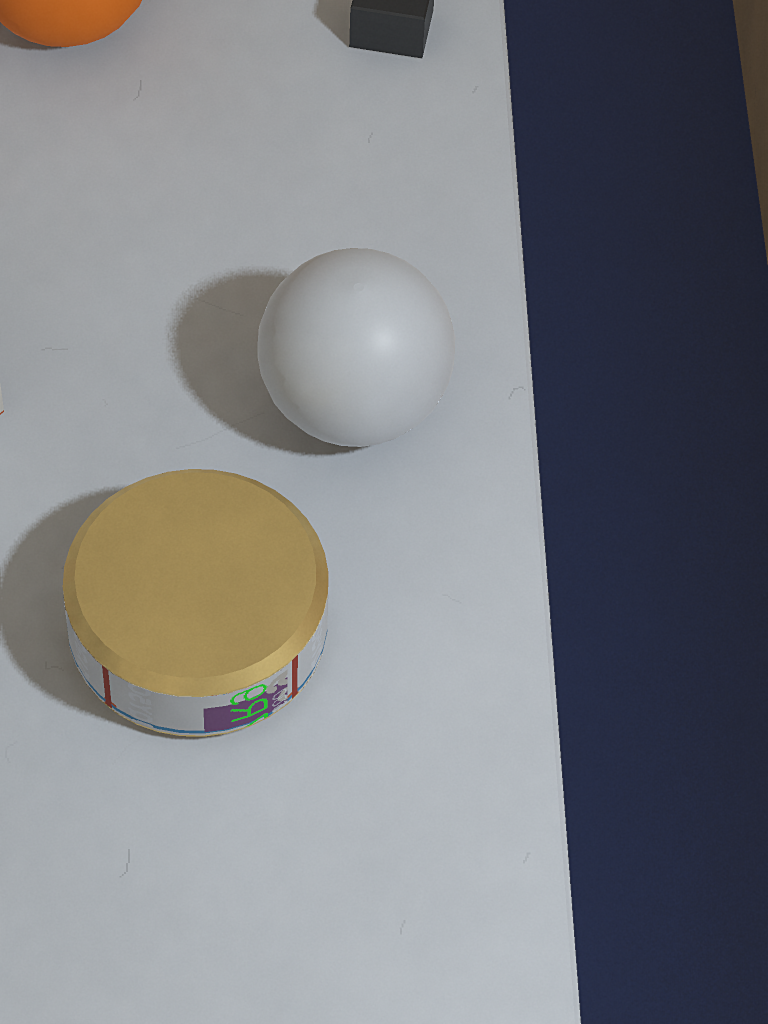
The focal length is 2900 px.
Q: Across, is the can bigger than 50 millimeters? Reply YES or NO.
A: YES
Q: Across, is the ball bigger than 40 millimeters? Reply YES or NO.
A: YES
Q: Compute the depth of the ball in camera coordinates. In millimetres, please. Roughly is fine. Just the number.
A: 943
